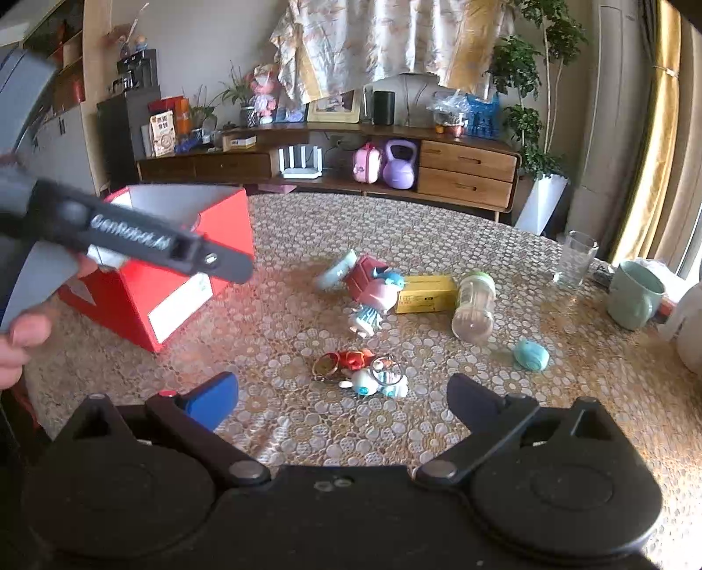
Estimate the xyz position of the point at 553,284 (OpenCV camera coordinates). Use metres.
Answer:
(0.315, -0.023, 0.421)

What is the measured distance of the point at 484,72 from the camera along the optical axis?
4.230 ft

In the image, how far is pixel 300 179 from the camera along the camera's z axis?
6.051 ft

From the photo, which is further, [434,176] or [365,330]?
[434,176]

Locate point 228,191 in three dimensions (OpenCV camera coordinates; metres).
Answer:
(-0.157, -0.147, 0.406)

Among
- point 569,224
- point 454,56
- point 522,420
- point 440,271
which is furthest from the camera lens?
point 569,224

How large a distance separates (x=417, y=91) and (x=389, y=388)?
192.5cm

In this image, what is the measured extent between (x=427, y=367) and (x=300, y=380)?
121mm

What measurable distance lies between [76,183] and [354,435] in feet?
11.714

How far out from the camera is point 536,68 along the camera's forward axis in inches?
46.11

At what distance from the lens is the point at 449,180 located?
1559 millimetres

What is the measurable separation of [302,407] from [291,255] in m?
0.262

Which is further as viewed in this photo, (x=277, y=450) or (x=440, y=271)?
(x=440, y=271)

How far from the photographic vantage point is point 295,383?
0.288m

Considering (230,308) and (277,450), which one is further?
(230,308)

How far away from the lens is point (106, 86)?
1831 mm

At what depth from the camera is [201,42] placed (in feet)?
5.369

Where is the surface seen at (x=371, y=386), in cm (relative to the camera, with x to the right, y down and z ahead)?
(2.2, 7.2, 26.6)

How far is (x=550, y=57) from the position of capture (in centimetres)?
108.4

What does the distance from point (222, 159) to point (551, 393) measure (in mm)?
2074

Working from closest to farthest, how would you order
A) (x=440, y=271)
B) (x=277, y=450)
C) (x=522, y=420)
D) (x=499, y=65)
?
(x=522, y=420), (x=277, y=450), (x=440, y=271), (x=499, y=65)

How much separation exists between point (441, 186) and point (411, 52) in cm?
78.1

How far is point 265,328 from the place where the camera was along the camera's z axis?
0.347 meters
